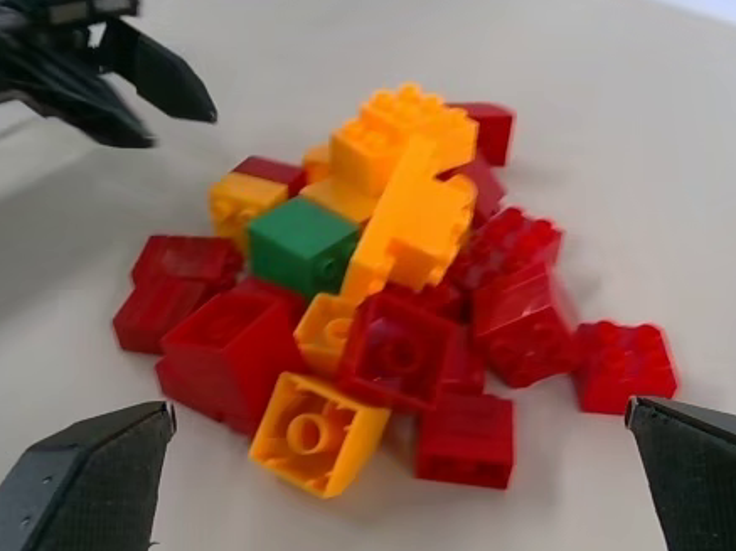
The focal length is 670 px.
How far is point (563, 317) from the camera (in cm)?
22.2
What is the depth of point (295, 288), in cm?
25.9
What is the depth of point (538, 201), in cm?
33.4
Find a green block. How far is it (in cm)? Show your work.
Position in the image: (302, 243)
Endpoints: (282, 285), (317, 206)
Size in pixels = sqrt((317 - 282)^2 + (285 - 206)^2) = 86 px
Real size: about 3.5 cm
Distance = focal length * real size / size in pixels = 670 * 3.5 / 86 = 27.3 cm
